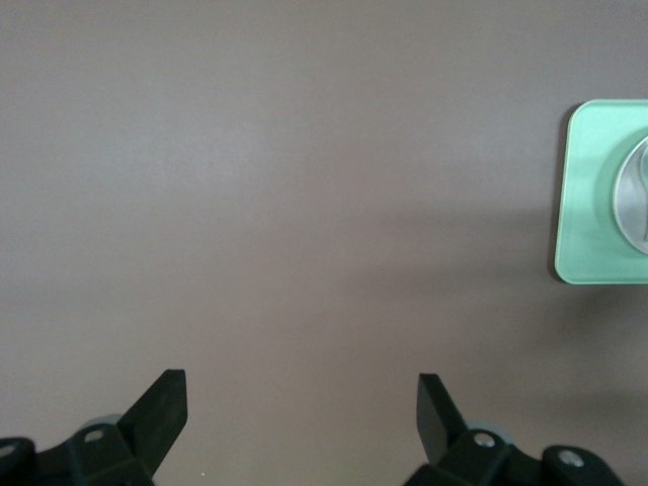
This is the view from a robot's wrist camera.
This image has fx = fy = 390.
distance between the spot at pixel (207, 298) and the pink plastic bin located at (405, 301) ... not found
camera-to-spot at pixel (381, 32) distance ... 0.54 metres
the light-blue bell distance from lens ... not in this picture
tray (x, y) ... (587, 224)
